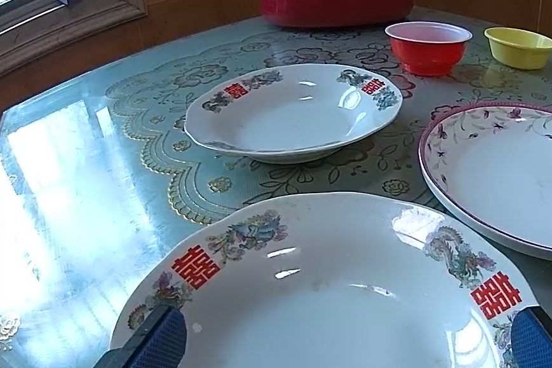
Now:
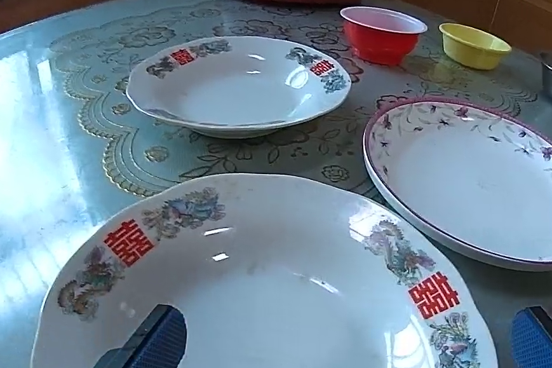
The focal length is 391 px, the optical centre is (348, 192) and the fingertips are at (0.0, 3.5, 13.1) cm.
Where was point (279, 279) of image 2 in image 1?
[343, 292]
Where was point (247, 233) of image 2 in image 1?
[310, 250]
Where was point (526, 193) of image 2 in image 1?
out of view
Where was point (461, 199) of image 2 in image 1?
[520, 198]
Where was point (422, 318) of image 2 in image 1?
[485, 318]
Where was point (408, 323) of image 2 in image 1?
[470, 322]
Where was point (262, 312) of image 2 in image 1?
[327, 324]
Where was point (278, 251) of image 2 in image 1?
[341, 265]
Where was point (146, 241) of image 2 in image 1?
[212, 264]
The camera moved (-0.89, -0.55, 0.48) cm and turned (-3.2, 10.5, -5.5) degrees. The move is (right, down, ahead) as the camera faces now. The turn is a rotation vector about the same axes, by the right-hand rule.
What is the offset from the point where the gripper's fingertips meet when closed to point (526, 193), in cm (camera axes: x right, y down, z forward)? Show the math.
Match in image 1: out of view, so can't triangulate
Depth ≈ 31.3 cm
Right of the camera ≈ 15.3 cm
Down from the camera ≈ 0.1 cm
Offset = (right, down, depth) - fingertips = (15.3, 0.1, 31.3) - (0.0, 3.5, 13.1) = (15.3, -3.4, 18.2) cm
Between the fingers? no
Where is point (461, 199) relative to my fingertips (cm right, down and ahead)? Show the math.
Match in image 1: (520, 198)
Lens distortion: too large to triangulate
Depth ≈ 29.0 cm
Right of the camera ≈ 8.6 cm
Down from the camera ≈ 0.5 cm
Offset = (right, down, depth) - fingertips = (8.6, 0.5, 29.0) - (0.0, 3.5, 13.1) = (8.6, -3.0, 15.9) cm
Between the fingers? no
